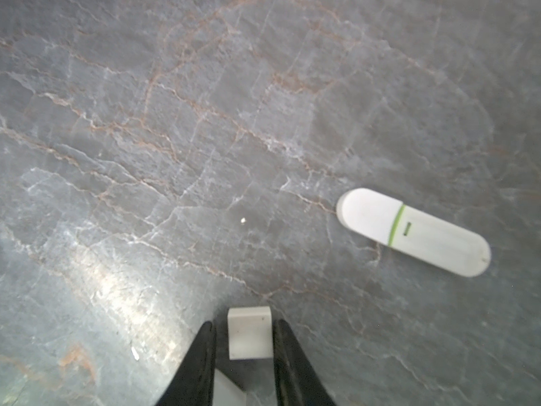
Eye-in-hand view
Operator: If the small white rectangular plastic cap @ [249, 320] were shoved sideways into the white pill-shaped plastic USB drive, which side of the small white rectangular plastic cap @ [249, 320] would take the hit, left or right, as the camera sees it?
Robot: right
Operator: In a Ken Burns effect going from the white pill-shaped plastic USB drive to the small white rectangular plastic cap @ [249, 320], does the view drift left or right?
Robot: left
